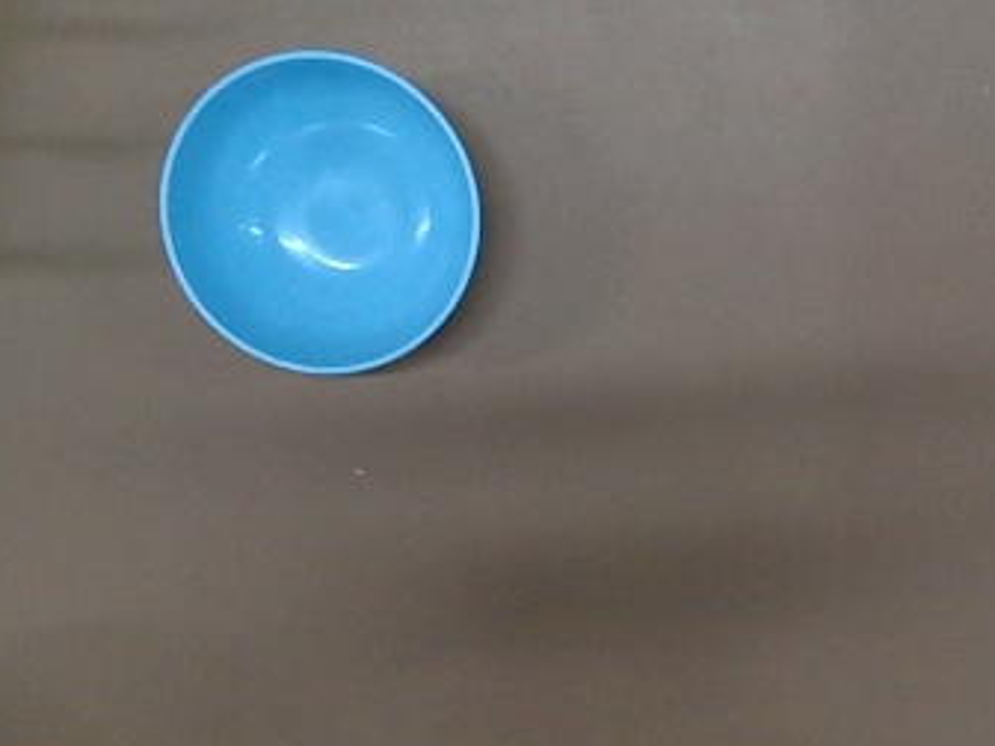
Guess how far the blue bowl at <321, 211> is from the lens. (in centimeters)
Estimated at 51.9 centimeters.
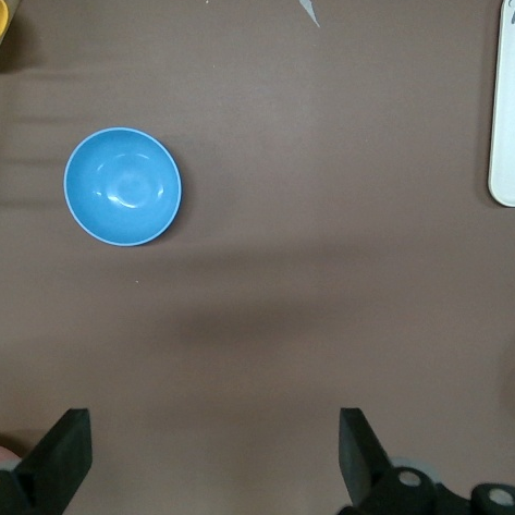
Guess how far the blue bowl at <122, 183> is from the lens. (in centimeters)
Estimated at 51.8 centimeters.
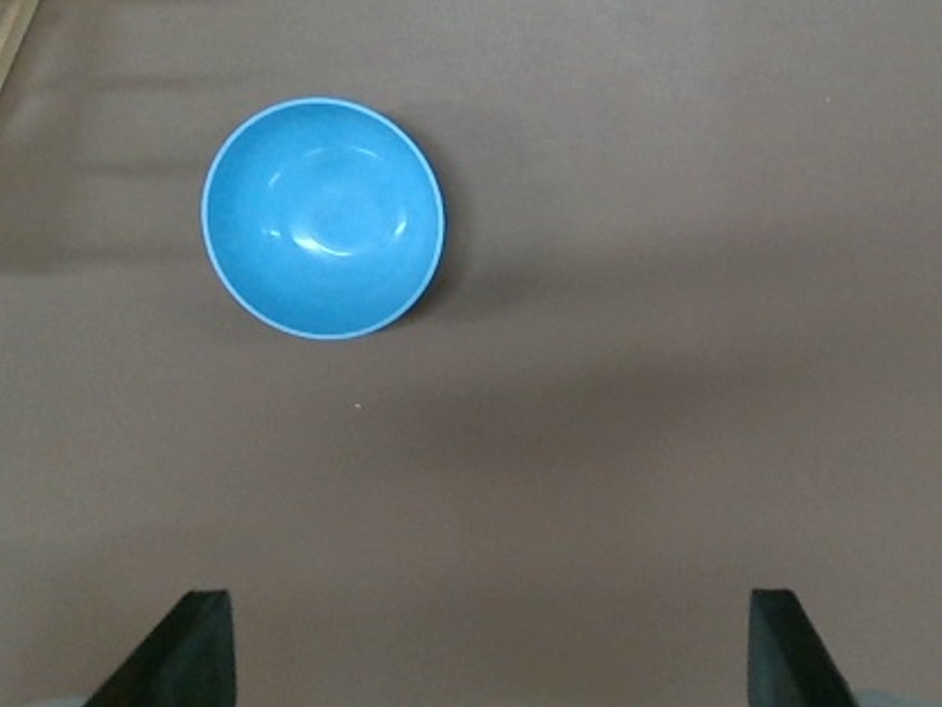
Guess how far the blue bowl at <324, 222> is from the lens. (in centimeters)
Estimated at 52.2 centimeters.
